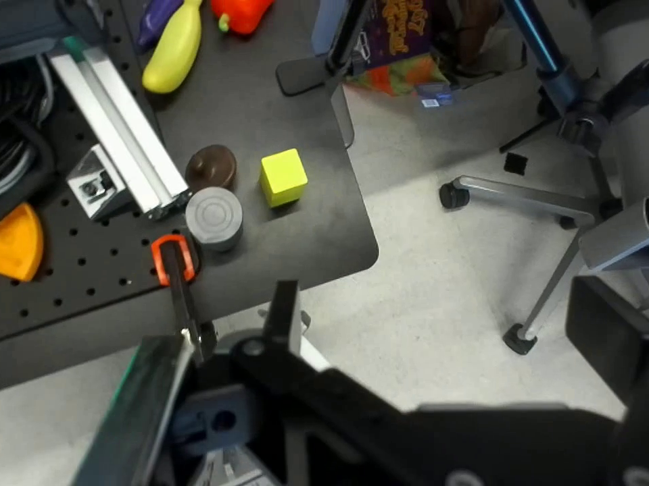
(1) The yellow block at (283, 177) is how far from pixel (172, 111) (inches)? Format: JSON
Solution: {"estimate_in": 5}
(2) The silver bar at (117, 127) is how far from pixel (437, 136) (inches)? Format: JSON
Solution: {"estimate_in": 43}
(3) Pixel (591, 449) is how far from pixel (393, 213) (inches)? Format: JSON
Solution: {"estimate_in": 49}
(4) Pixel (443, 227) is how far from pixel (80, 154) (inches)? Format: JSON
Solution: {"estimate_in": 41}
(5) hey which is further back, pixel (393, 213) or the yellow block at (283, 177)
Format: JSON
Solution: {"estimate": "pixel (393, 213)"}
